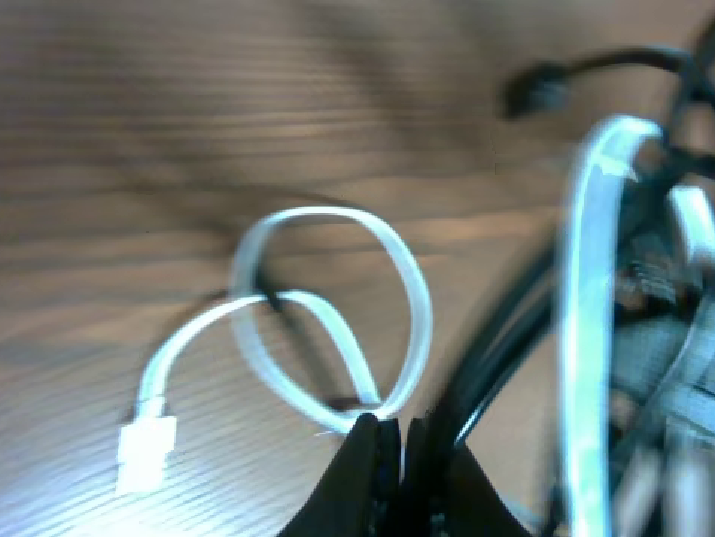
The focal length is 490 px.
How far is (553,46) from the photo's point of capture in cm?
35.4

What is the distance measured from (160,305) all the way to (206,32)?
0.126 metres

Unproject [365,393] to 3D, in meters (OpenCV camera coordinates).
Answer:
(0.005, 0.064, 0.248)

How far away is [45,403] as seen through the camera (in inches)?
7.34

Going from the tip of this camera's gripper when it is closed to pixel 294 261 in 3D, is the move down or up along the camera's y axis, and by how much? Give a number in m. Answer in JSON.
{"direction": "up", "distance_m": 0.037}

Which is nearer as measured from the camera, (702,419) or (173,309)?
(702,419)

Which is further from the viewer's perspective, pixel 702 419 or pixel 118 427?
pixel 118 427

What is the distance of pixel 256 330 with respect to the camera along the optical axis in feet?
0.740

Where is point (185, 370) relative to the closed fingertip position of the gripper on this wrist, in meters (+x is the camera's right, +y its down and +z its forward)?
(-0.080, 0.009, 0.115)

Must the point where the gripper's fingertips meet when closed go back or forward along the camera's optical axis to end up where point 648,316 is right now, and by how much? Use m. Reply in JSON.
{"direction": "forward", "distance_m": 0.023}

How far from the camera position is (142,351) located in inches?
7.99

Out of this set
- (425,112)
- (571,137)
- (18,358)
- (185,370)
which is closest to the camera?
(18,358)

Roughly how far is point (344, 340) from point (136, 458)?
0.332 ft

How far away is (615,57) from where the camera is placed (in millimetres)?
395

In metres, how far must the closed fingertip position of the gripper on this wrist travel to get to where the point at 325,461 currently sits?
0.153

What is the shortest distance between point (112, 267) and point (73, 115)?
0.062 m

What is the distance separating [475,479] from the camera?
0.215ft

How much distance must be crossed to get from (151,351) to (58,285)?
0.135 ft

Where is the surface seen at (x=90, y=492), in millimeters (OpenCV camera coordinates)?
(-99, 84, 189)

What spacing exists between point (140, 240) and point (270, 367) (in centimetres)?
7.7

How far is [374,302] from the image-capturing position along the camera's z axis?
25.6 cm

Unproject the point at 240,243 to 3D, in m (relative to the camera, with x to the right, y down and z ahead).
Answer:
(-0.052, -0.011, 0.226)

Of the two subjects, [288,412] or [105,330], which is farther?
[288,412]

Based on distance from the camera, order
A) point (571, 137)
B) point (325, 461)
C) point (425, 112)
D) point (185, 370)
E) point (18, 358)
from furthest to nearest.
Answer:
point (571, 137)
point (425, 112)
point (325, 461)
point (185, 370)
point (18, 358)

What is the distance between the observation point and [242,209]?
22.8 cm

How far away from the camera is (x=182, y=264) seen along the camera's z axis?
8.42 inches

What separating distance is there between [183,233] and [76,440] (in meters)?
0.089
